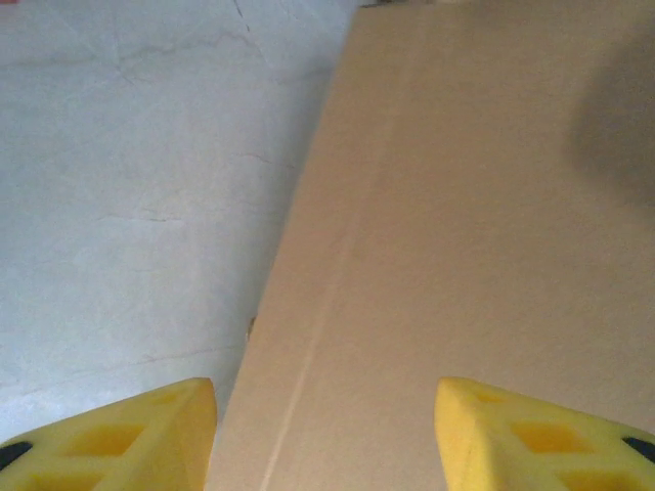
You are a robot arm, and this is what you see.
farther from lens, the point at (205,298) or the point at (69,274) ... the point at (205,298)
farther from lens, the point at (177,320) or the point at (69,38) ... the point at (177,320)
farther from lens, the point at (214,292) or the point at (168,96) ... the point at (214,292)
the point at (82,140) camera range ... 173 mm
